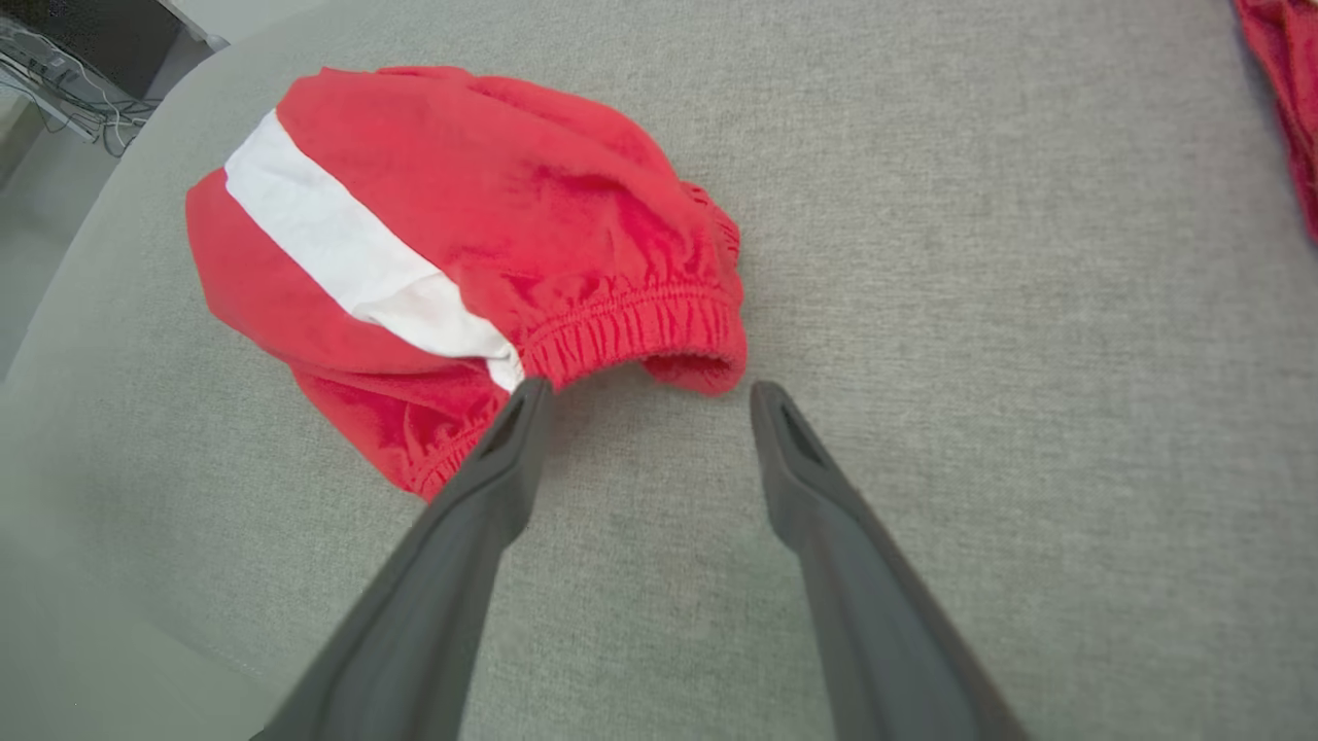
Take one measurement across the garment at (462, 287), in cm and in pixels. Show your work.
Actual size ≈ 15.1 cm
Endpoints: (333, 422), (625, 118)
Size in pixels = √((625 - 333)² + (422 - 118)²) = 422 px
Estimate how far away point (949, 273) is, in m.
0.153
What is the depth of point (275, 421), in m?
0.238
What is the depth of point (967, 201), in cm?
15.8
